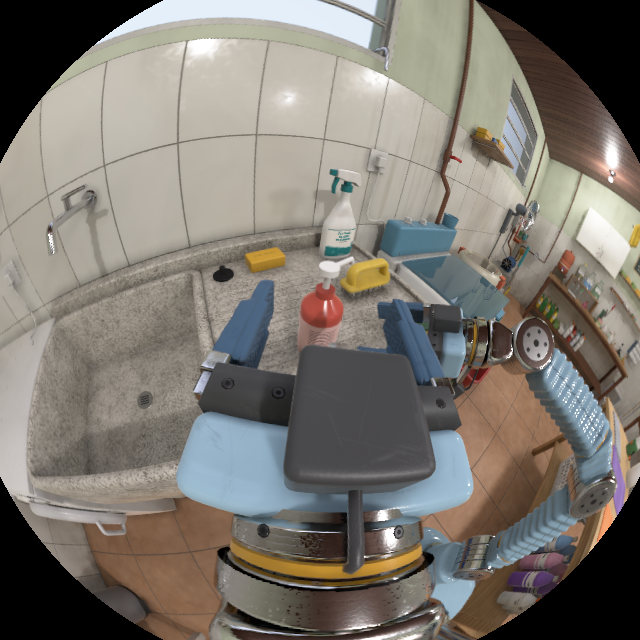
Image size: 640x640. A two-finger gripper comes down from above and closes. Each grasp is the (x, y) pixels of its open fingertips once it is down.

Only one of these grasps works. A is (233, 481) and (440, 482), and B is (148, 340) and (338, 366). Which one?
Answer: A

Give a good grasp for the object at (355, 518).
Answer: [[235, 481], [439, 478]]

